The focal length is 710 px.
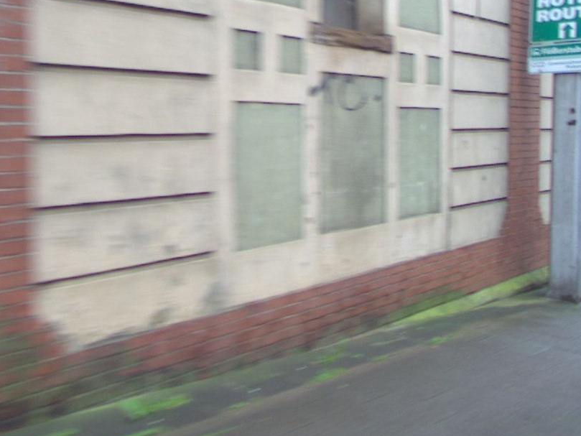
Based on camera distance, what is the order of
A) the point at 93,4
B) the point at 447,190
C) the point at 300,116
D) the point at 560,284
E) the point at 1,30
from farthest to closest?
1. the point at 560,284
2. the point at 447,190
3. the point at 300,116
4. the point at 93,4
5. the point at 1,30

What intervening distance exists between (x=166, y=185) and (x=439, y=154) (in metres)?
3.52

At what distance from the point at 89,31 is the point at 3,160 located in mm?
844

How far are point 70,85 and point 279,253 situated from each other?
206cm

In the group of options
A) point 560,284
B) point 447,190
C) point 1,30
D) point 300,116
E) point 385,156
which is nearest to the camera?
point 1,30

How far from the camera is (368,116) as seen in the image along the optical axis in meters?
5.90

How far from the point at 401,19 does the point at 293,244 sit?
7.54 feet

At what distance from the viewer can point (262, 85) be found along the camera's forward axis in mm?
4829

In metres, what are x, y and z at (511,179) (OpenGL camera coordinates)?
(2.33, 0.42, -8.22)

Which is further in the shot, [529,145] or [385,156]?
[529,145]

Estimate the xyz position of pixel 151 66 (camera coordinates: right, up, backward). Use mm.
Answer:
(-795, 839, -3990)

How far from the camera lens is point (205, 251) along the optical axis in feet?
14.7

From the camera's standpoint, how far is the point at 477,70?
740 cm

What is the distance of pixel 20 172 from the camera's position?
334 centimetres

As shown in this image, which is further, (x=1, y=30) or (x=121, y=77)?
(x=121, y=77)

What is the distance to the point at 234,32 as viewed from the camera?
4.57 m

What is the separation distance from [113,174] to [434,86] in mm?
3817

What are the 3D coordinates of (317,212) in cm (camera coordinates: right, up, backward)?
(18, 4, -541)

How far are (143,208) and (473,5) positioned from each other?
4605mm

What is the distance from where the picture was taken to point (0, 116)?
127 inches

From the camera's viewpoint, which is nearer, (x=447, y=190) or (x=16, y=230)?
(x=16, y=230)

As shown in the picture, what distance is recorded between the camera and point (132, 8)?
3848 mm

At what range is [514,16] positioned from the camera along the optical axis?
807cm
